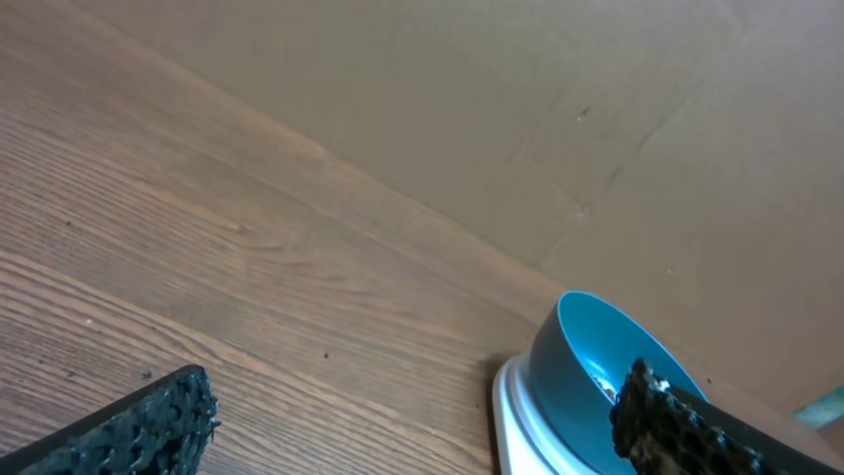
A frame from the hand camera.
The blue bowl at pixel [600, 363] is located 385mm from the end effector's fingertips.
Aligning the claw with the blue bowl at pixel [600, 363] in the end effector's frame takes 177mm to the right and 226mm down.
